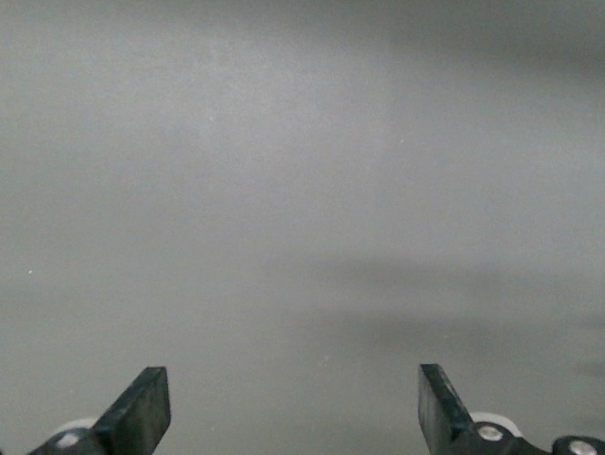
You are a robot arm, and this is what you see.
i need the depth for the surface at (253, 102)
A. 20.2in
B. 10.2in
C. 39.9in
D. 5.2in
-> A. 20.2in
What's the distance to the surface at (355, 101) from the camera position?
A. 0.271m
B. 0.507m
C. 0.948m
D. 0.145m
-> B. 0.507m
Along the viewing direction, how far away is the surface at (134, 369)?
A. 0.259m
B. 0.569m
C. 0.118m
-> B. 0.569m
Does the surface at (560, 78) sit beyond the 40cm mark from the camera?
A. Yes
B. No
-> A. Yes
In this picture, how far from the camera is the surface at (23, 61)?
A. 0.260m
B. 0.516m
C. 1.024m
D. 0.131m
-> B. 0.516m
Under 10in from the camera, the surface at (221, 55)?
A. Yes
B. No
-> B. No
